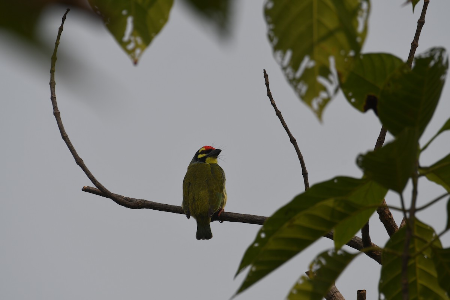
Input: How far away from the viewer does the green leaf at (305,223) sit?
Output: 1033 millimetres
